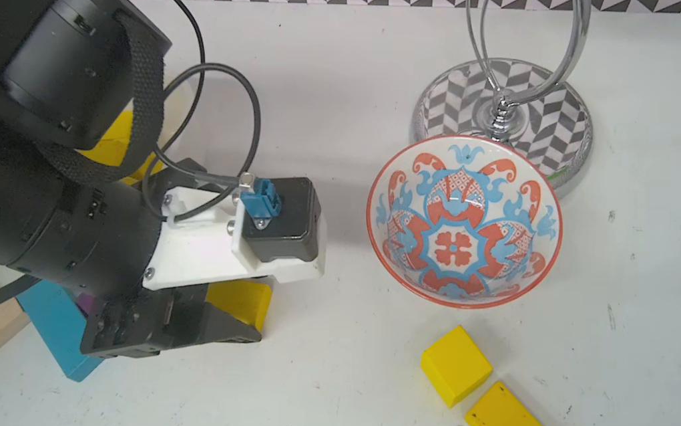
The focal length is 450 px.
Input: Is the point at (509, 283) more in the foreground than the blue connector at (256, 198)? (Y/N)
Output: N
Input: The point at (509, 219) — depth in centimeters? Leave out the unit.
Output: 32.3
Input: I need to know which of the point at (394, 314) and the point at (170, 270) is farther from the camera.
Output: point at (394, 314)
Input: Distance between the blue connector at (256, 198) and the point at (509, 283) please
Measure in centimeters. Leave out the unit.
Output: 17.3
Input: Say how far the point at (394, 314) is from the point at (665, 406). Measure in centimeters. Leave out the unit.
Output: 16.8
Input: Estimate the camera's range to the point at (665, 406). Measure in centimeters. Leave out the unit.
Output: 28.8
